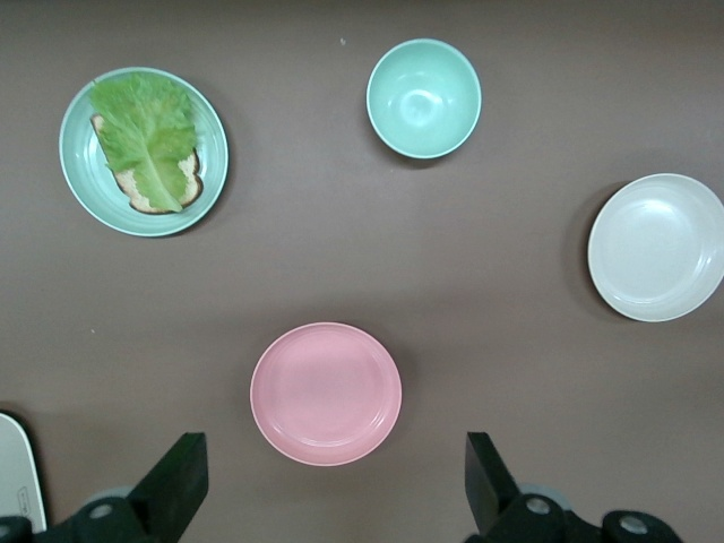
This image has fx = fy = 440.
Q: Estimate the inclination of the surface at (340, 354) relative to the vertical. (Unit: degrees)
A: 87
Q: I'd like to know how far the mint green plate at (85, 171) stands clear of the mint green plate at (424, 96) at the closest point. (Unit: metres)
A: 0.176
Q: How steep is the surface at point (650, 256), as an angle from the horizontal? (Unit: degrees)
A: 1
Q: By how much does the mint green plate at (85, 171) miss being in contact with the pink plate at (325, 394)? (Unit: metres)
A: 0.181
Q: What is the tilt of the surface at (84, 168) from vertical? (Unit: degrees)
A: 74
